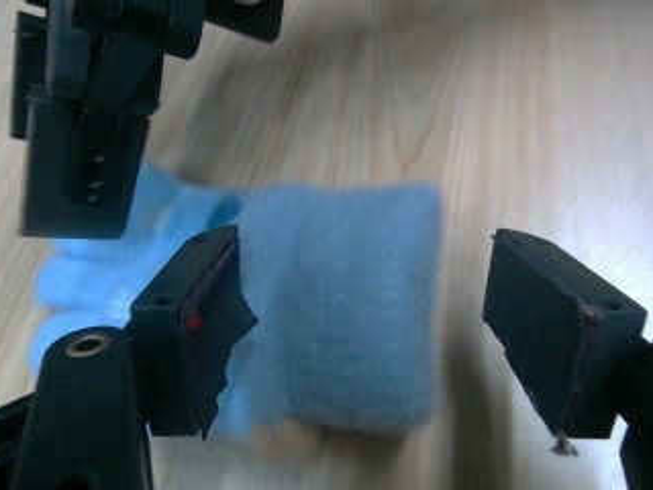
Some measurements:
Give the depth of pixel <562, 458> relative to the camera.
around 10.3 cm
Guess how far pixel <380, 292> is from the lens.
around 9.2 cm
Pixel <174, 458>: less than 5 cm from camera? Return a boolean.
false
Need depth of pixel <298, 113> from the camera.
around 17.6 cm
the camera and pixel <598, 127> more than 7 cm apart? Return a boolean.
true
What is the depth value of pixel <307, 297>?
around 9.7 cm
